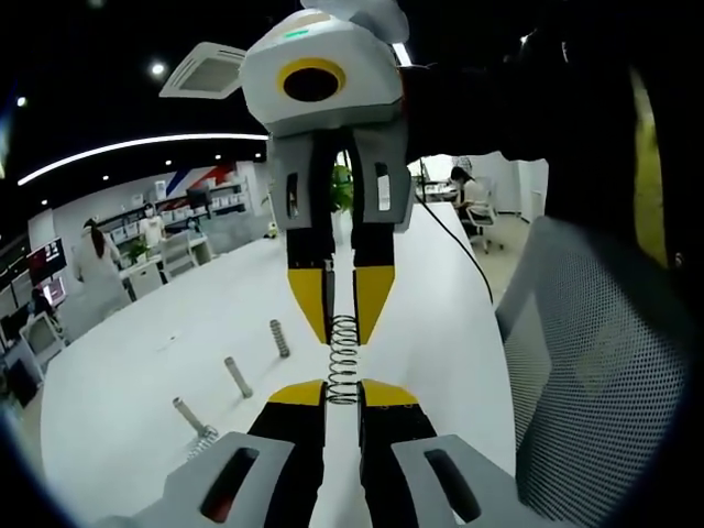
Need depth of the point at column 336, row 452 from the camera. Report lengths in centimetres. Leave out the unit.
16.3

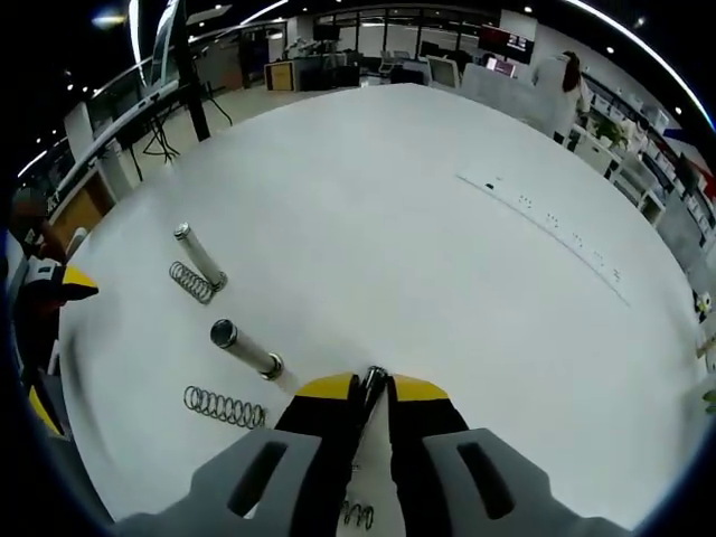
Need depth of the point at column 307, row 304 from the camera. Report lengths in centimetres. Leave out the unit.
15.0

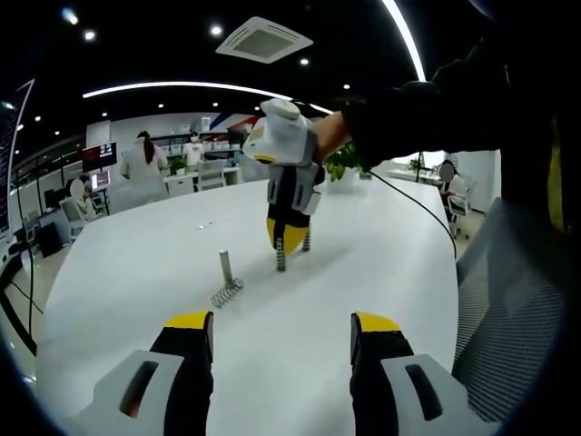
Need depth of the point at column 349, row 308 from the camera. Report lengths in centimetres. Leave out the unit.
21.3

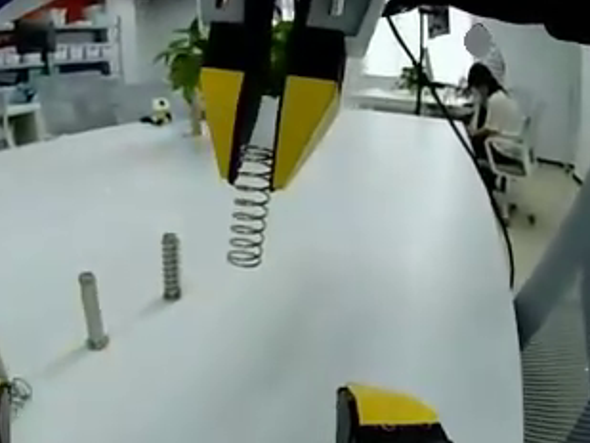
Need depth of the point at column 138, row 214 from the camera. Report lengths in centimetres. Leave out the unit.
50.5

